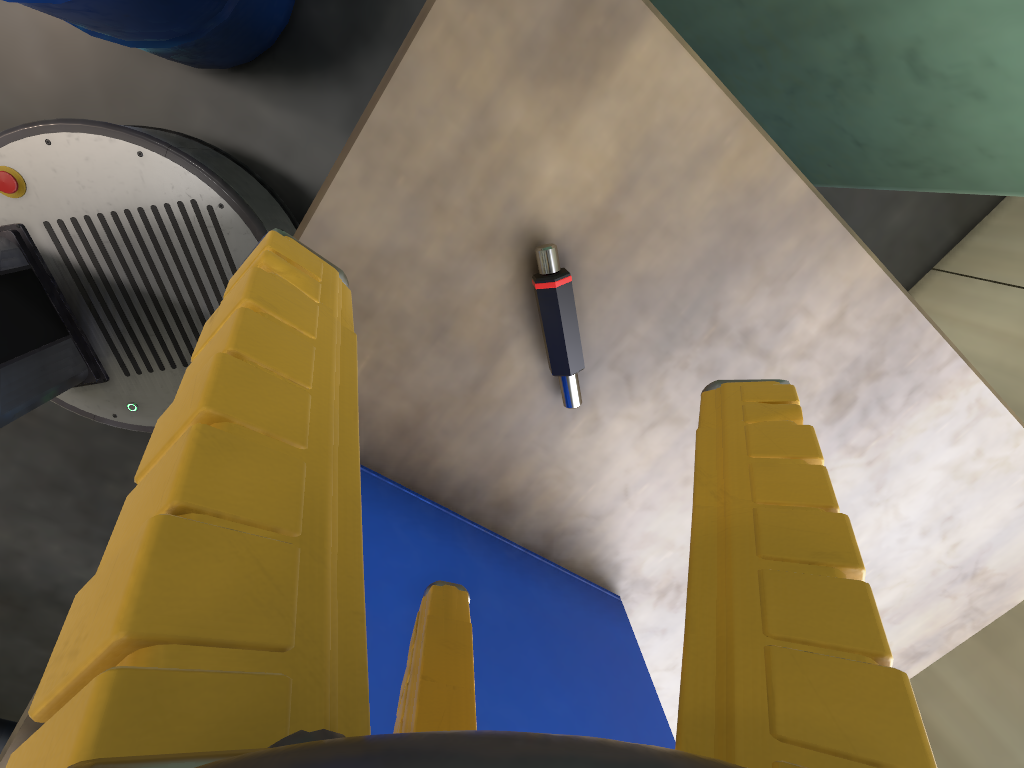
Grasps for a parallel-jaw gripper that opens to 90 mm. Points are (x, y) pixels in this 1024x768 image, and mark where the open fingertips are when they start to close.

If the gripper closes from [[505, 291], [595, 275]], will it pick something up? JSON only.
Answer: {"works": true}

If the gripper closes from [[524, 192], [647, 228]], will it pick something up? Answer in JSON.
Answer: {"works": false, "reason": "misses"}

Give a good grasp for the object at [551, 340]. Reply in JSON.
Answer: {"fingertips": [[519, 315], [590, 299]]}

